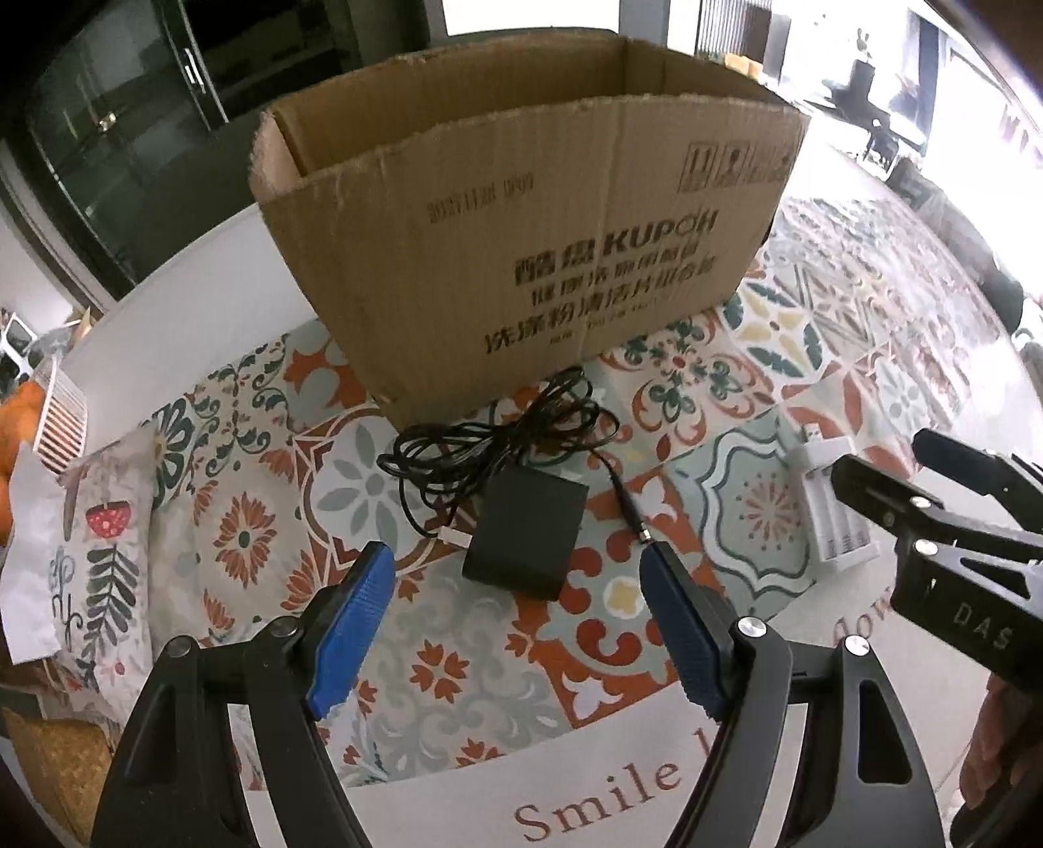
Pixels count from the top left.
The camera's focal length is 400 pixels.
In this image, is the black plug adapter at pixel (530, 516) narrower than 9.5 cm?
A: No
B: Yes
B: Yes
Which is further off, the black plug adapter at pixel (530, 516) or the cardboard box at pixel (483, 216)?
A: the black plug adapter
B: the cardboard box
A: the black plug adapter
